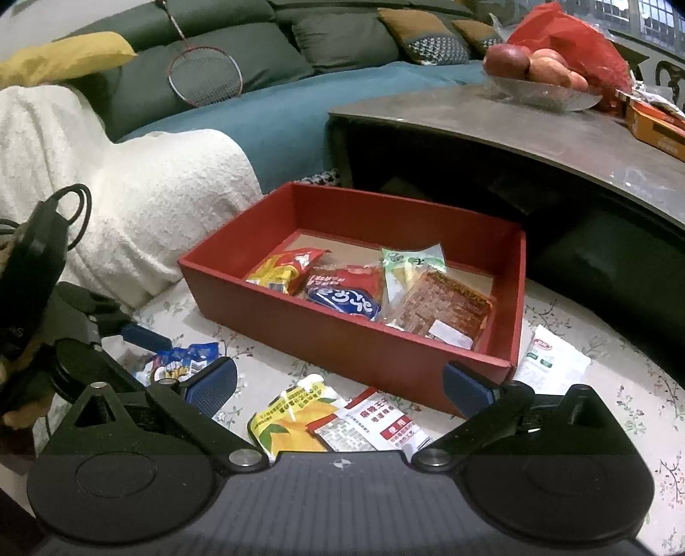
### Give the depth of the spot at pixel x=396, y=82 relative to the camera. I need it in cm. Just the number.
50.6

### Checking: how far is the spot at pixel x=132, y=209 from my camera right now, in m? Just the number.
0.276

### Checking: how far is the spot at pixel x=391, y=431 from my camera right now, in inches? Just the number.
7.7

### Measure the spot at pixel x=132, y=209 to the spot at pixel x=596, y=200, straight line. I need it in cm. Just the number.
43.7

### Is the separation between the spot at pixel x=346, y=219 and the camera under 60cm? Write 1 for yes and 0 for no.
1

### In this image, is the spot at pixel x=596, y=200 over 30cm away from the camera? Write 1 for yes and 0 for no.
0

